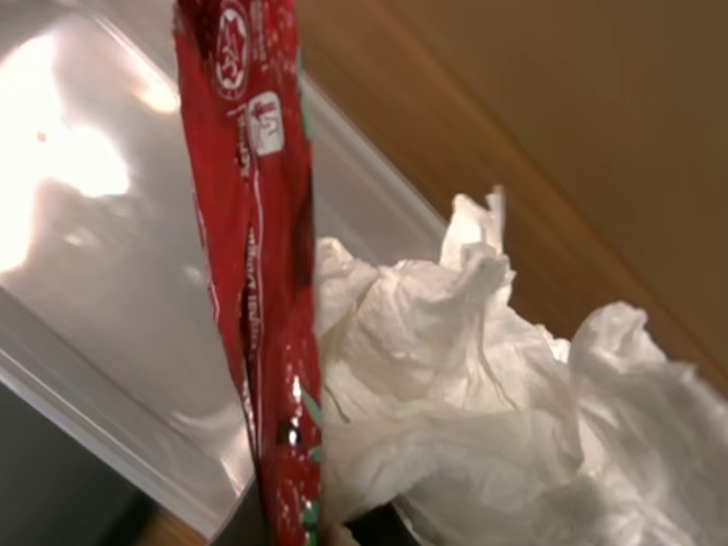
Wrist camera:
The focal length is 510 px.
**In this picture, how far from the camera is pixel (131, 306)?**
Pixel (131, 306) sits about 29.2 cm away.

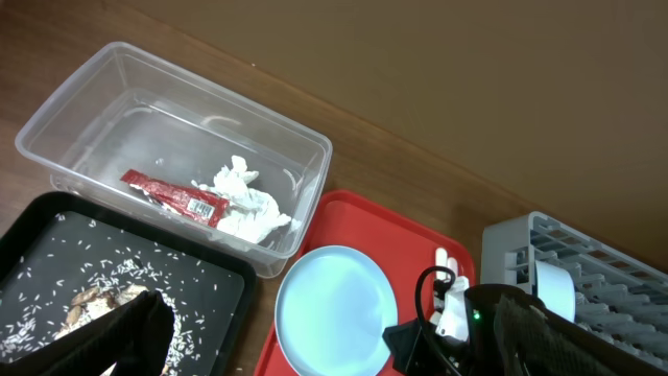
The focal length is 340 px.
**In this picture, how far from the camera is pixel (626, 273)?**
Pixel (626, 273) sits about 63.7 cm away.

